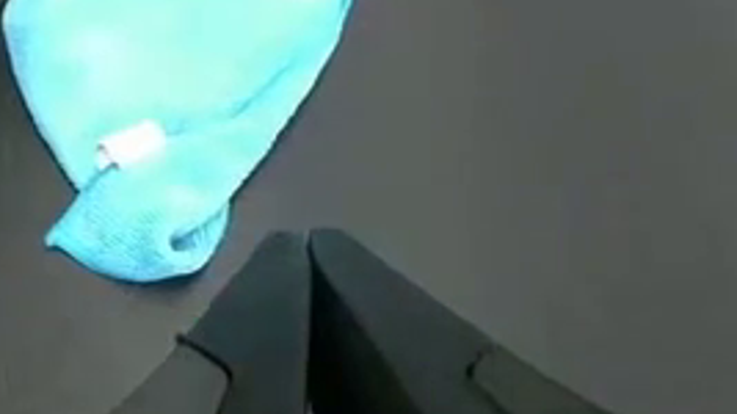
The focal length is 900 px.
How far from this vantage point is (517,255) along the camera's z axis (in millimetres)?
362

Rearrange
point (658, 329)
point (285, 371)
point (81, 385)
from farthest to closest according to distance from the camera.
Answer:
1. point (658, 329)
2. point (81, 385)
3. point (285, 371)

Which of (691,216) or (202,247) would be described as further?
(691,216)

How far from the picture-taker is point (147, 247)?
305mm

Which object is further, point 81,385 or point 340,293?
point 81,385

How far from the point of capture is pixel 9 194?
1.035 feet

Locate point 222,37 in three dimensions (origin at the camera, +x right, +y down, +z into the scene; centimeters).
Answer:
(-5.8, -6.6, 34.0)

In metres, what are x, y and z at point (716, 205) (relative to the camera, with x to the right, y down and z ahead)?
(0.139, -0.002, 0.395)

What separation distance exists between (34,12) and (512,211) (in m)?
0.201

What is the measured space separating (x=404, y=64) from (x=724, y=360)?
16.5cm

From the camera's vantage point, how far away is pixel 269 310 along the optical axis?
8.1 cm

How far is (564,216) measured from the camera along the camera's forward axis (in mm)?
374

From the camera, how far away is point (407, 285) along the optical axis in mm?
90

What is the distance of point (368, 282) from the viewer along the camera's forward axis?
0.091 metres

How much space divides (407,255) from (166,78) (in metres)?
0.113

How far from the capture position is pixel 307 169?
0.352 metres

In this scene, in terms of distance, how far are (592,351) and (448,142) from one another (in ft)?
0.312

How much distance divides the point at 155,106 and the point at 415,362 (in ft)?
0.879

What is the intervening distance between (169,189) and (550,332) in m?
0.152

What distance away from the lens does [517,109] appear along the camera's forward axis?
0.387 m

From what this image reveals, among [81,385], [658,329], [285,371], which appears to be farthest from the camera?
[658,329]

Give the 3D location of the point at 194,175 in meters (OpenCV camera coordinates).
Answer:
(-0.063, -0.011, 0.317)

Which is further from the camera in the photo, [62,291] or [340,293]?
[62,291]
